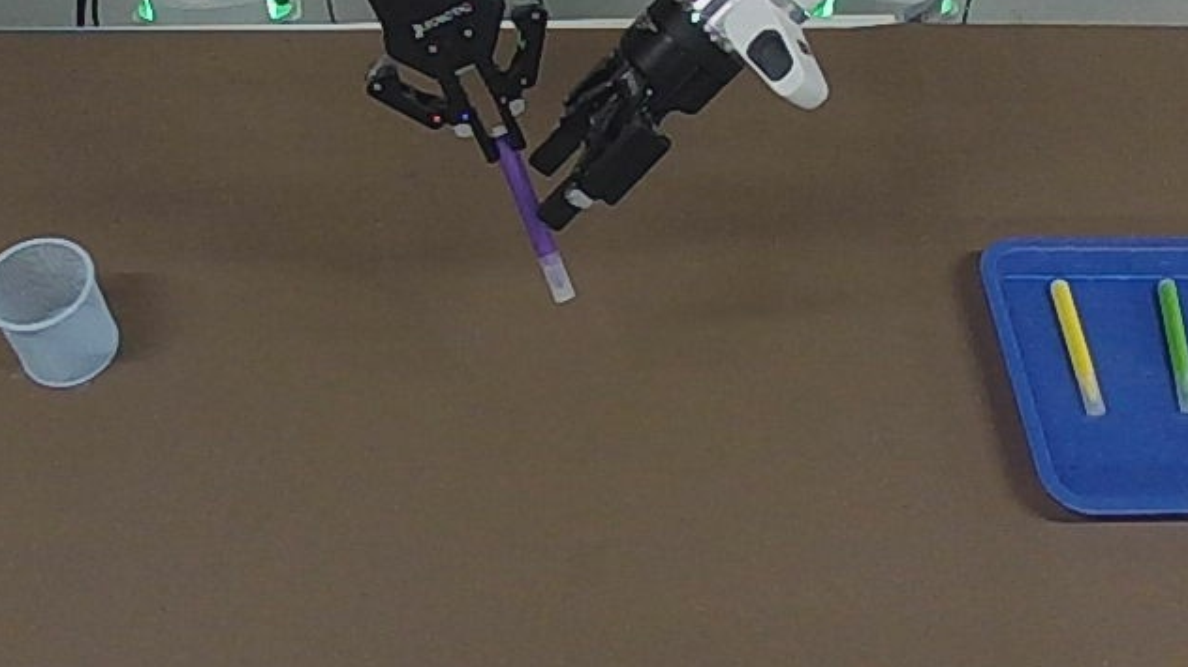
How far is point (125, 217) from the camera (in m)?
1.09
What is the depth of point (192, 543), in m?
0.91
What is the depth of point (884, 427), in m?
0.98
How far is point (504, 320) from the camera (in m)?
1.03
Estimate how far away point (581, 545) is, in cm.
91.3
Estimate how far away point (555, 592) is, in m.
0.89
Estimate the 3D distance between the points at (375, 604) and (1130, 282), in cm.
72.5
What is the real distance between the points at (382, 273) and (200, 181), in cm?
21.3
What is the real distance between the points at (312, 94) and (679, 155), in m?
0.38
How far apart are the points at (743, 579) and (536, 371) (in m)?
0.24
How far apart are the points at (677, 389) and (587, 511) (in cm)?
13.7
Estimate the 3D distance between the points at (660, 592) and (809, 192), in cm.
42.9
